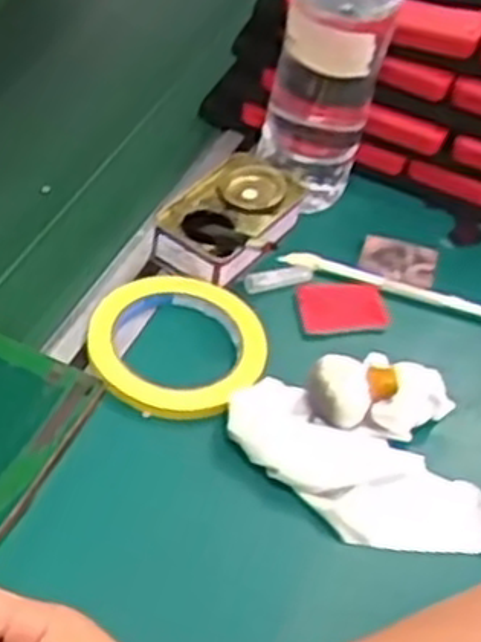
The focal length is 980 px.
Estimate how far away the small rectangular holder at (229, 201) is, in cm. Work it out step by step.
Opposite edges: (186, 250), (284, 171)
Actual span ≈ 8.3 cm
Span in the image = sqrt((284 - 186)^2 + (250 - 171)^2) = 126 px
Depth = focal length * actual span / span in the image = 980 * 8.3 / 126 = 64.6 cm
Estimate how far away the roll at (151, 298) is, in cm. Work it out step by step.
Opposite edges: (84, 347), (268, 347)
Actual span ≈ 11.2 cm
Span in the image = 268 - 84 = 184 px
Depth = focal length * actual span / span in the image = 980 * 11.2 / 184 = 59.7 cm
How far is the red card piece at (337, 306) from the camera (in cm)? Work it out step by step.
Opposite edges: (296, 311), (386, 304)
Actual span ≈ 5.7 cm
Span in the image = sqrt((386 - 296)^2 + (311 - 304)^2) = 90 px
Depth = focal length * actual span / span in the image = 980 * 5.7 / 90 = 62.1 cm
